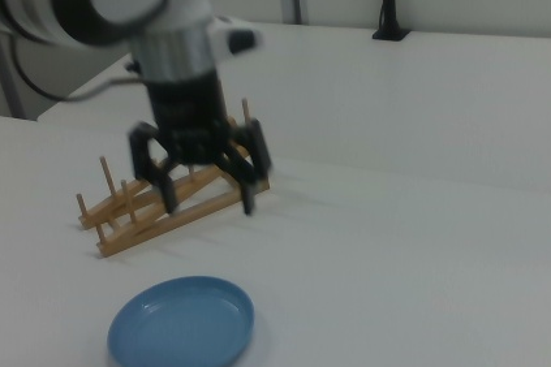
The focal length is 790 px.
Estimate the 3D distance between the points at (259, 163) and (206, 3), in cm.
16.8
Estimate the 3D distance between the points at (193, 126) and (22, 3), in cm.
19.9
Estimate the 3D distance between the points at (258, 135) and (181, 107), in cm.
8.8
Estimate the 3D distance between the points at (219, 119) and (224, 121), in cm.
1.1
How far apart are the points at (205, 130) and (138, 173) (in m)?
0.10
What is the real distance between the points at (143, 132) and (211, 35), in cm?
14.3
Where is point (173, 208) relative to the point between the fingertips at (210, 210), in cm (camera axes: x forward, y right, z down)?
0.9, -4.2, -0.1
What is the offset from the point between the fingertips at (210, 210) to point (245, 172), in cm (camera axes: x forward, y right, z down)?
-4.3, 4.0, -4.0
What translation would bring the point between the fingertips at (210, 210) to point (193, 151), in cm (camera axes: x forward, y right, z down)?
-4.7, -1.4, -6.2
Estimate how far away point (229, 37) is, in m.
0.77
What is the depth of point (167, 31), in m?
0.73
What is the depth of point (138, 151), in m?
0.84
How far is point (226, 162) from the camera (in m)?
0.82
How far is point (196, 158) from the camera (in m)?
0.83
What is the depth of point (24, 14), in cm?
68.2
